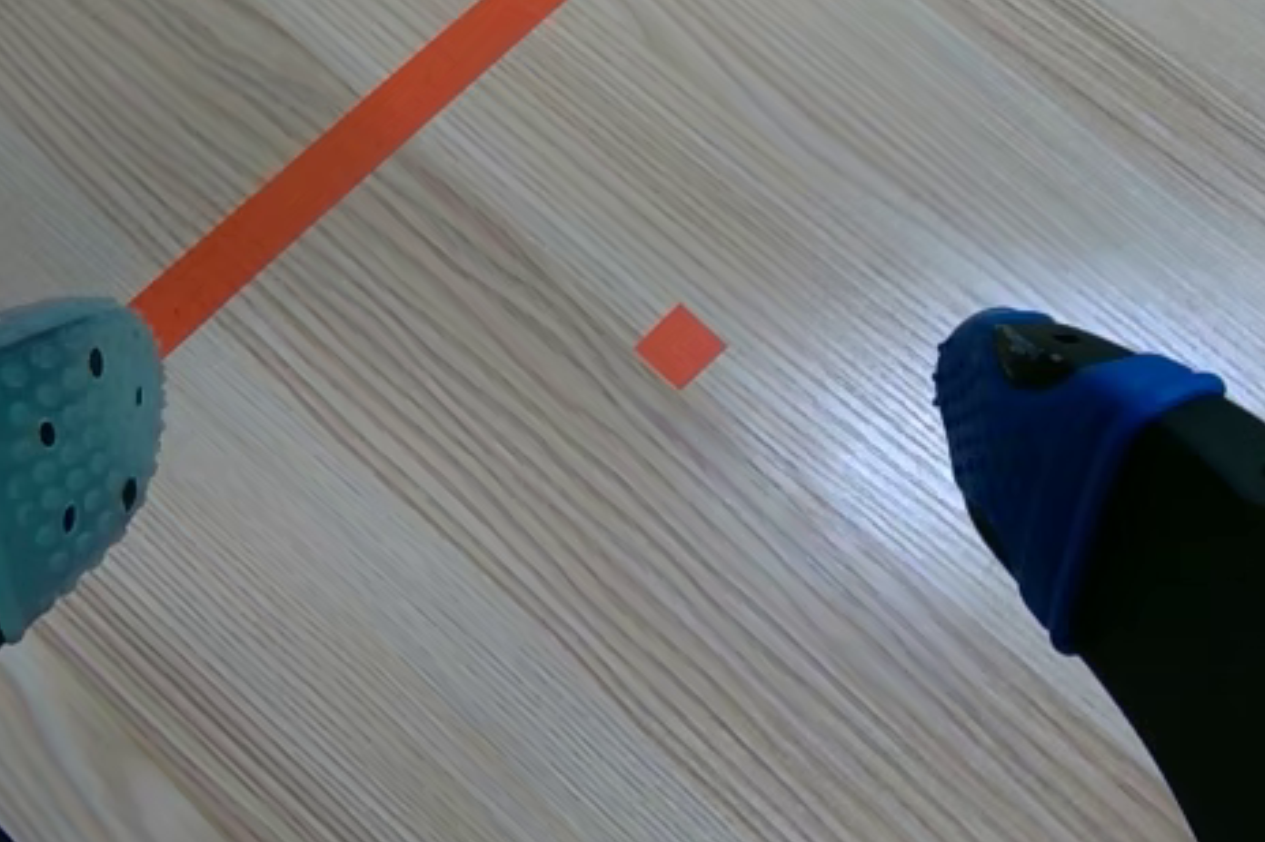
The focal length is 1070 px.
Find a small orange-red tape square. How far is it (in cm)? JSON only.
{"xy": [682, 347], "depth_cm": 31.5}
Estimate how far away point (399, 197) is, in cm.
32.2
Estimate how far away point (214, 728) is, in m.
0.271
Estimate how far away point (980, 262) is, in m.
0.332
